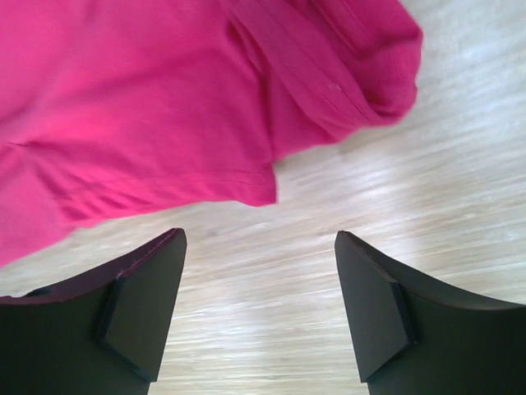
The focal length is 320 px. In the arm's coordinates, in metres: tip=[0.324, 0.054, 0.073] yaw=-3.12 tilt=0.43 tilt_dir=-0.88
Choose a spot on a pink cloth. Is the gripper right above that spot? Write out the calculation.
Pink cloth: pixel (141, 106)
Going straight down, the gripper lands at: (276, 199)
Error right in the image ~ -0.080 m
Error up in the image ~ 0.043 m
Image right, in the arm's axes = (cos(yaw), sin(yaw)) = (cos(-3.12), sin(-3.12)) = (-1.000, -0.022)
Image up, in the arm's axes = (-sin(yaw), cos(yaw)) = (0.022, -1.000)
Move = error right * image right + error up * image up = -0.080 * (-1.000, -0.022) + 0.043 * (0.022, -1.000) = (0.081, -0.041) m
Target = tip + move = (0.324, 0.054) + (0.081, -0.041) = (0.405, 0.013) m
Distance to move = sqrt(0.081**2 + (-0.041)**2) = 0.091 m
Lined up (within 0.02 m)? 0.091 >= 0.02, so no
